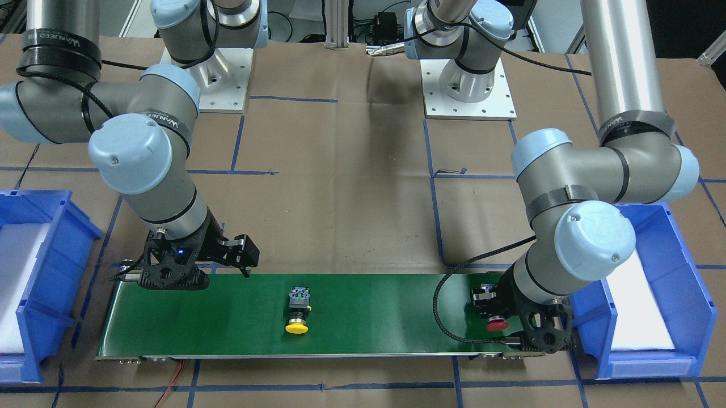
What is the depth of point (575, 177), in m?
0.465
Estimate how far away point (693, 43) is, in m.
1.874
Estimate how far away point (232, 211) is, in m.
0.912
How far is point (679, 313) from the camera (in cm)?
77.0
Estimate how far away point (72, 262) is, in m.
0.782
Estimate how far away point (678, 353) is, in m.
0.758
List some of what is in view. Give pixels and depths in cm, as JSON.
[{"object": "aluminium frame post", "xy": [337, 12], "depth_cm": 108.8}, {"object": "red black wire pair", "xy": [181, 363], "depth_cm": 73.4}]
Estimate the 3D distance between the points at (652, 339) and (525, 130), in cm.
57.6
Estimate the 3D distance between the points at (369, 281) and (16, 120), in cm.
57.3
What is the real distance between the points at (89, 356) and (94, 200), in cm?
35.6
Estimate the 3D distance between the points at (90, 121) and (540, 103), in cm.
108.1
